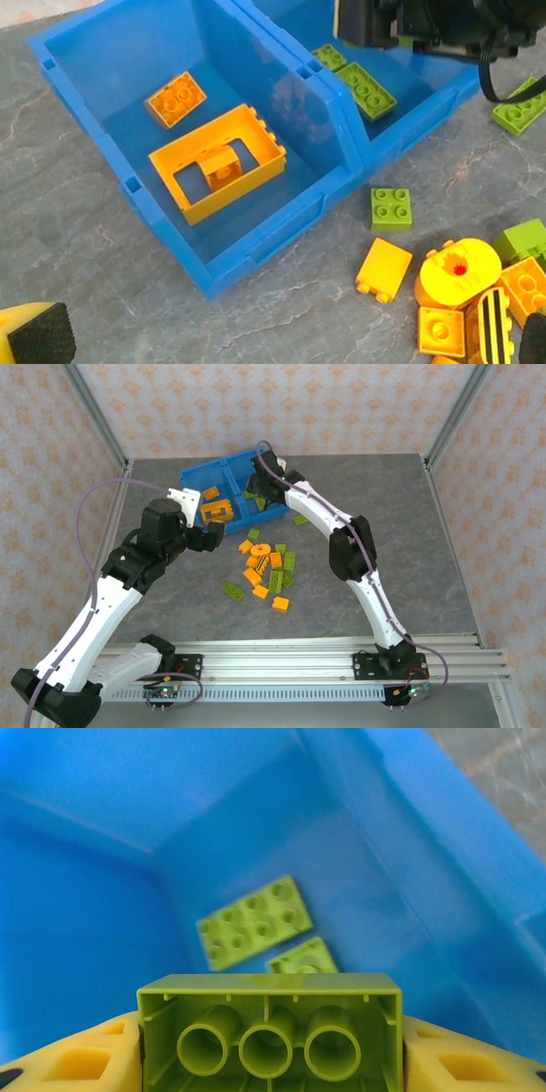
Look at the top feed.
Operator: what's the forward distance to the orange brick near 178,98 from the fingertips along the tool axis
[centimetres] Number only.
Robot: 35.0
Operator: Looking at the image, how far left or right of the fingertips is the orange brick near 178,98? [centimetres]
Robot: left 11.4
